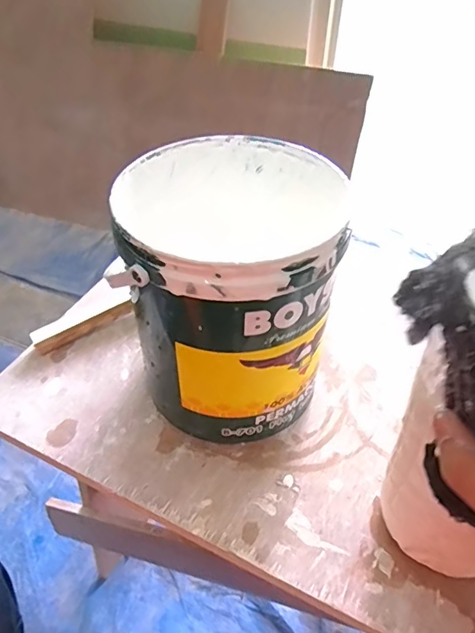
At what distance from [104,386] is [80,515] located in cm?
31.6

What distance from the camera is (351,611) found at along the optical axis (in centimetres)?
33.5

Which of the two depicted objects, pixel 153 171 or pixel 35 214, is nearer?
pixel 153 171

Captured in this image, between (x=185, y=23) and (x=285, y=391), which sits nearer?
(x=285, y=391)

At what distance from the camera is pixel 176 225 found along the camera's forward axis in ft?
1.418

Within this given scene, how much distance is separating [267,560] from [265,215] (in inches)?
11.12

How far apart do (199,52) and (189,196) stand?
1.077 m

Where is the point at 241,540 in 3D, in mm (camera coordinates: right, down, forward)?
(3, 169, 368)

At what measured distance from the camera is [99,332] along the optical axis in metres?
0.517

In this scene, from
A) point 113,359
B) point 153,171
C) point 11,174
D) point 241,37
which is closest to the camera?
point 153,171

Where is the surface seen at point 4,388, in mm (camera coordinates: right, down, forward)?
(-222, 69, 465)

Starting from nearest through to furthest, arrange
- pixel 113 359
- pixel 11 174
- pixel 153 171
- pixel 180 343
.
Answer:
pixel 180 343, pixel 153 171, pixel 113 359, pixel 11 174

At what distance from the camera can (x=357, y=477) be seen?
0.404 m

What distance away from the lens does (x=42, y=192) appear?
5.065 ft

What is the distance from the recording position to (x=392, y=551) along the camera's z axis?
361 mm

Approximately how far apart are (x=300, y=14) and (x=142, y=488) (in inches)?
50.17

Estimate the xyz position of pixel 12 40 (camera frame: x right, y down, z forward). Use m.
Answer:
(-0.617, -0.755, 1.334)

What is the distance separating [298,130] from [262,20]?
0.325 metres

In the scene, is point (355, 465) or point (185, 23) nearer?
point (355, 465)

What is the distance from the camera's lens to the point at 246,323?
32.2cm

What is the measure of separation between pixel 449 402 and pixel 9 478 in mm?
937

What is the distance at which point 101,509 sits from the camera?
673 mm

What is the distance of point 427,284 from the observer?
0.813 ft
